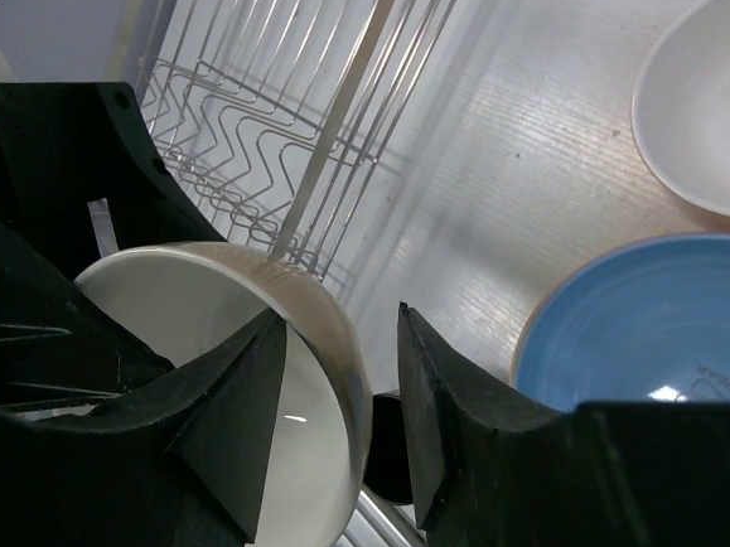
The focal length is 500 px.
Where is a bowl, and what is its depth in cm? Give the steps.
Pixel: (691, 106)
Edge pixels: (691, 9), (691, 202)
Size in the image = 202 − 9 = 193 px
Actual size ≈ 9.6 cm
Depth = focal length × actual size / size in the image = 500 × 9.6 / 193 = 24.9 cm
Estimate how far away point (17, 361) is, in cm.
15.5
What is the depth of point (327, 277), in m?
0.451
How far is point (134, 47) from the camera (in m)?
0.642
